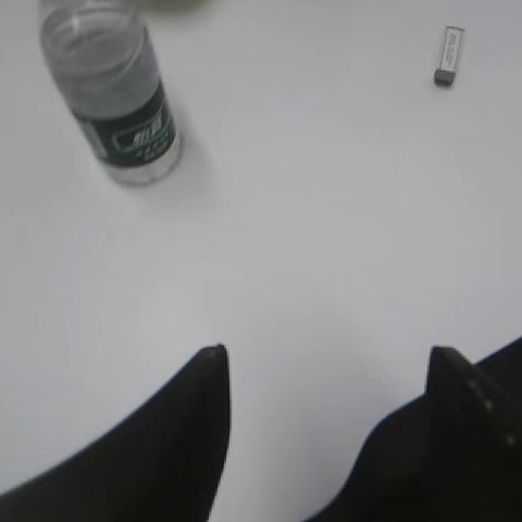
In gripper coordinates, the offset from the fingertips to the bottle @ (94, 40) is 11.8cm to the left, 7.3cm up and 19.7cm forward.
